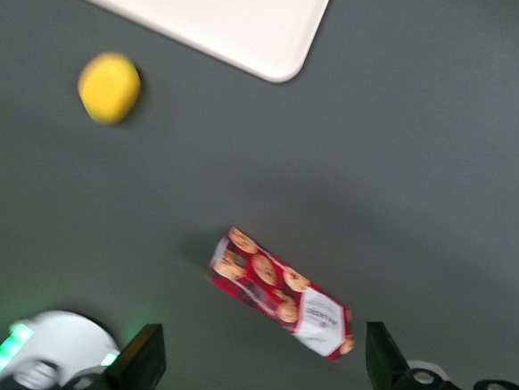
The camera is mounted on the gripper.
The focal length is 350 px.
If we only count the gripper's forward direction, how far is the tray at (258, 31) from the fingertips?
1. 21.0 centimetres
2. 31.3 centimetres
2.
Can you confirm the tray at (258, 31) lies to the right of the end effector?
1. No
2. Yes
1.
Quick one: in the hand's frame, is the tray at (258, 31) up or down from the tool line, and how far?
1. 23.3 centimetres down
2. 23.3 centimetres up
2.
